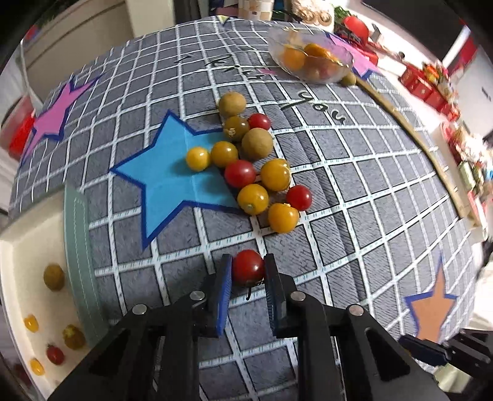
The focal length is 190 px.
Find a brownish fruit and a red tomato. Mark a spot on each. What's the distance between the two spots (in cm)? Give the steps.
Brownish fruit: pixel (257, 144), depth ≈ 14.1 cm
Red tomato: pixel (298, 196), depth ≈ 13.5 cm
Difference in the image plane ≈ 5.1 cm
Depth difference = 14.1 - 13.5 = 0.6 cm
Straight-line distance = sqrt(difference in the image plane^2 + depth difference^2) = sqrt(5.1^2 + 0.6^2) = 5.1 cm
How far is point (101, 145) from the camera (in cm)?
15.3
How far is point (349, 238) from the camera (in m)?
0.144
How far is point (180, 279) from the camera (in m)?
0.125
